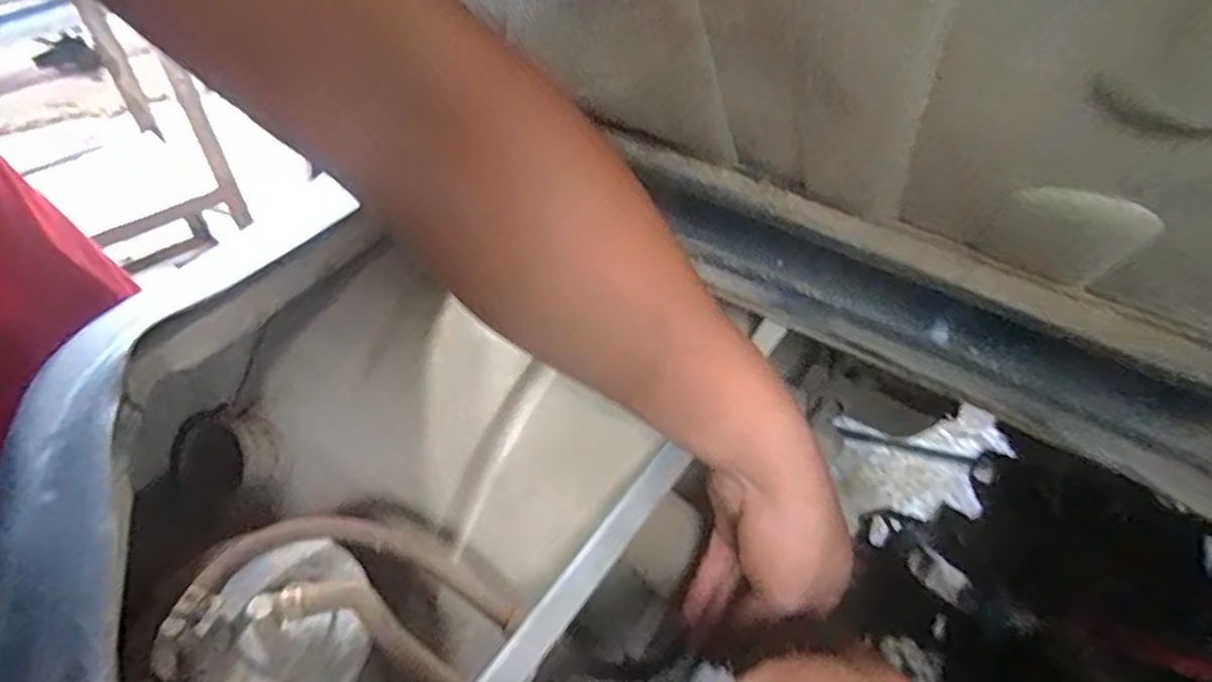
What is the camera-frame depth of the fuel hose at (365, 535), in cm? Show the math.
Edges: (188, 587), (520, 610)
True size parallel to the image plane ≈ 16.8 cm
Size in the image = √((520 − 188)² + (610 − 587)²) = 333 px
Focal length ≈ 690 px
Distance = focal length × true size / size in the image = 690 × 16.8 / 333 = 34.8 cm
